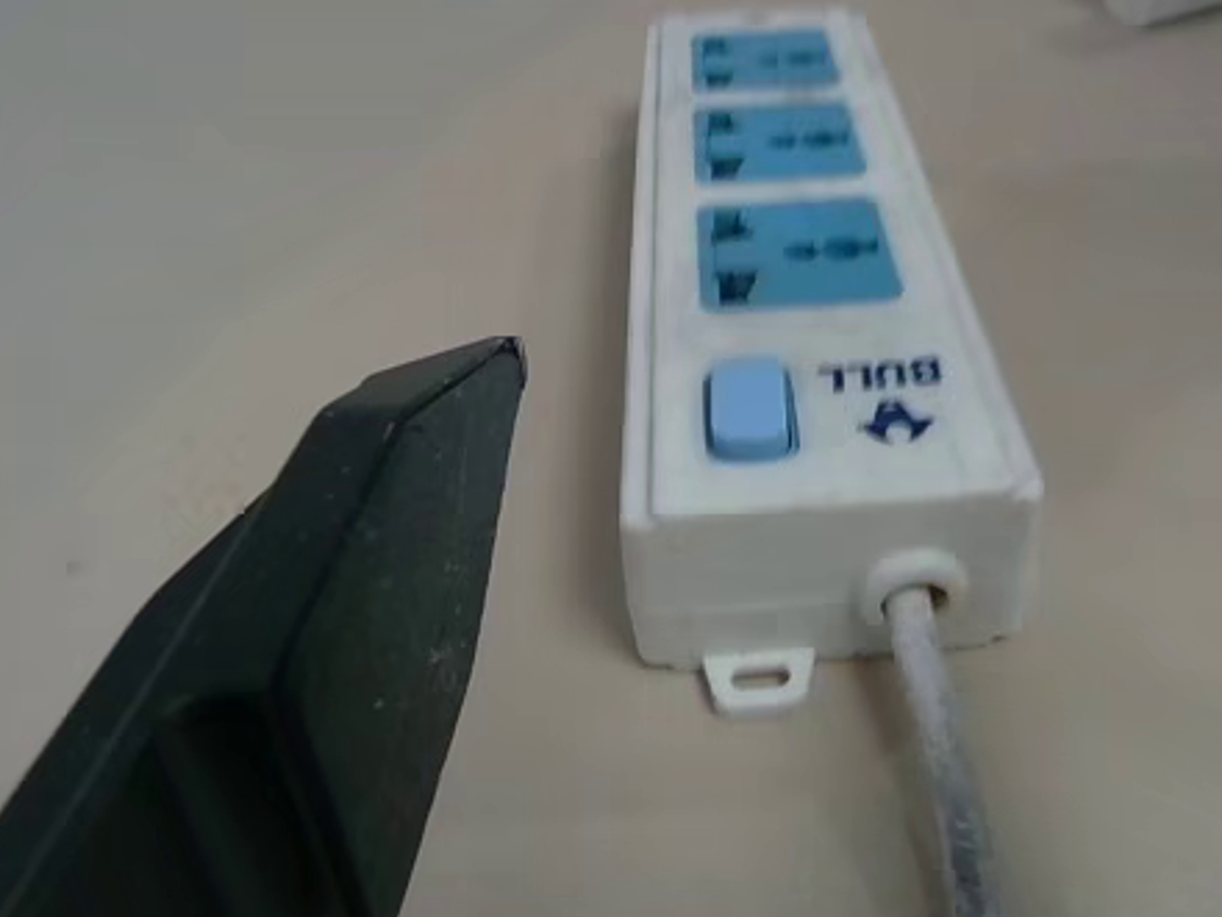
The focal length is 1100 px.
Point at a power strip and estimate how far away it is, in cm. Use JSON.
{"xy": [829, 459], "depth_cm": 14.5}
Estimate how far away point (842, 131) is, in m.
0.221
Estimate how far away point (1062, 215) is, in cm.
26.6
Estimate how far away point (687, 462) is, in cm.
14.5
